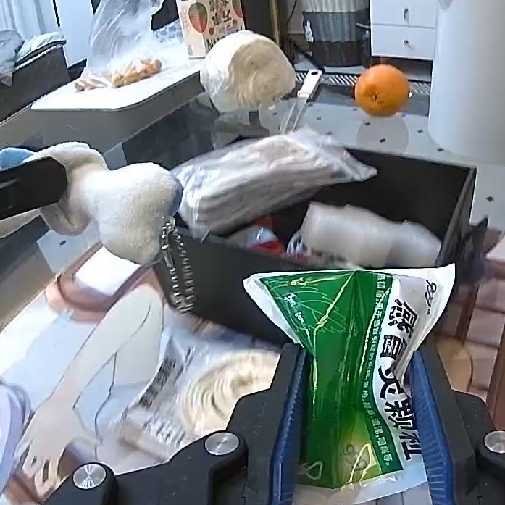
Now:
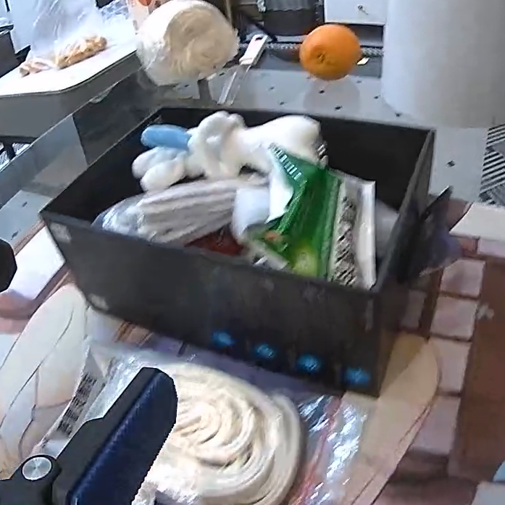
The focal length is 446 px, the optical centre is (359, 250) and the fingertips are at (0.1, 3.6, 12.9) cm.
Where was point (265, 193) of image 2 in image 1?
[327, 214]
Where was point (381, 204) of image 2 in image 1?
[427, 232]
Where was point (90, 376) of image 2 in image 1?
[170, 360]
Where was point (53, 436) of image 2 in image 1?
[133, 410]
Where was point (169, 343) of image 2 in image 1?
[241, 338]
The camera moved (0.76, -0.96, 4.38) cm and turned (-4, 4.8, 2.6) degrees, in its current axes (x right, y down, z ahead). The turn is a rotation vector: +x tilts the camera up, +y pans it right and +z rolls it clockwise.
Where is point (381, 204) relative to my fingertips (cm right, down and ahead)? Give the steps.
In image 1: (427, 232)
Lens distortion: small
With the camera's turn undone = (427, 232) rotated by (4, -4.8, -2.6) degrees = (388, 199)
Shift in x = 388 − 381 = 7 px, too small to triangulate
Estimated depth ≈ 25.3 cm
Right of the camera = (x − centre x) × depth ÷ focal length = (381 − 359) × 25.3 ÷ 446 = 1.2 cm
Down from the camera = (y − centre y) × depth ÷ focal length = (204 − 250) × 25.3 ÷ 446 = -2.6 cm
Offset = (right, down, depth) − fingertips = (1.2, -2.6, 25.3) − (0.1, 3.6, 12.9) = (1.1, -6.2, 12.4) cm
Is that point where the fingertips would close? no
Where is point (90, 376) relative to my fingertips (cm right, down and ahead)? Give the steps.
In image 1: (170, 360)
Lens distortion: too large to triangulate
Estimated depth ≈ 18.3 cm
Right of the camera ≈ -13.2 cm
Down from the camera ≈ 6.1 cm
Offset = (right, down, depth) − fingertips = (-13.2, 6.1, 18.3) − (0.1, 3.6, 12.9) = (-13.3, 2.5, 5.4) cm
Is that point where the fingertips would close? no
